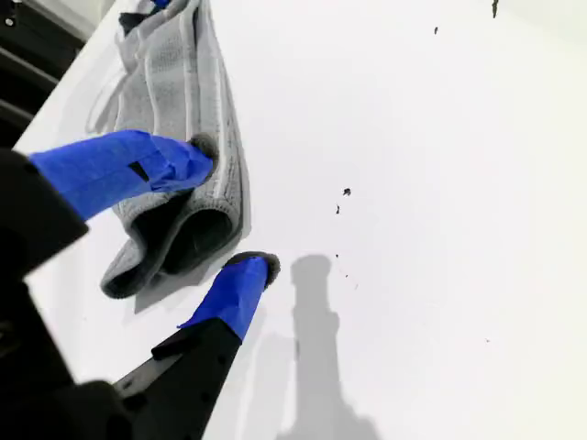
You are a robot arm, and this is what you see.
The camera sees the spot at pixel x=262, y=399 at a depth of 0.172 m.
The actual distance between the spot at pixel x=363, y=99 and the spot at pixel x=504, y=251 is close to 0.093 m.
The estimated depth of the spot at pixel x=363, y=99 from the camera is 0.187 m.
The vector from the spot at pixel x=283, y=184 to the spot at pixel x=504, y=151 has a length of 0.104 m.
